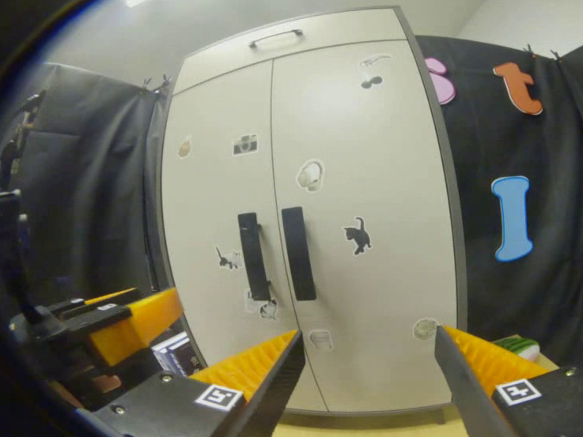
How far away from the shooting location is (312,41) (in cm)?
36.8

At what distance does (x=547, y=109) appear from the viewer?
1.484 feet

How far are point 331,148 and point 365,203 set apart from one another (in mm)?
103

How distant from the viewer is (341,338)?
353mm

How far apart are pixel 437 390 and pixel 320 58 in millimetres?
715

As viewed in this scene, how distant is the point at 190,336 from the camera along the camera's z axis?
0.44 meters

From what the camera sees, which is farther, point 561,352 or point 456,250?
point 561,352

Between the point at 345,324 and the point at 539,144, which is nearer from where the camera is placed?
the point at 345,324

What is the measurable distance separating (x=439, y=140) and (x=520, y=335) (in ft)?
2.90

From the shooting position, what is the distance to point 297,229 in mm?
327

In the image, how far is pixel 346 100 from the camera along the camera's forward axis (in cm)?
34.5

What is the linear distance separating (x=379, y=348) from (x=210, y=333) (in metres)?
0.32

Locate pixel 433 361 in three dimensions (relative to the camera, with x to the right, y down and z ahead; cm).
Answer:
(21.2, 27.1, 30.3)

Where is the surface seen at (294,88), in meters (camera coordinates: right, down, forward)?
(-0.010, -0.243, 0.373)

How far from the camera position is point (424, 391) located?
310 mm

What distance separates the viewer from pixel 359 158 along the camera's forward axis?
0.34m

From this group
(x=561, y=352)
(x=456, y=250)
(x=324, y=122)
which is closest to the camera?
(x=456, y=250)

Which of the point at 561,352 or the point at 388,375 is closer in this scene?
the point at 388,375

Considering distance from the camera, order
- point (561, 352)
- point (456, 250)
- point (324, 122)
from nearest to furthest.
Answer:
point (456, 250), point (324, 122), point (561, 352)

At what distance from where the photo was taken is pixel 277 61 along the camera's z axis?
1.274 feet

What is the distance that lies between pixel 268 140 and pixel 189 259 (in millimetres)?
272

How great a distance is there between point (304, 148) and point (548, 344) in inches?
46.29

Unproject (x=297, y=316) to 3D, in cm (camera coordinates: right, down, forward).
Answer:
(0.2, 17.4, 37.4)
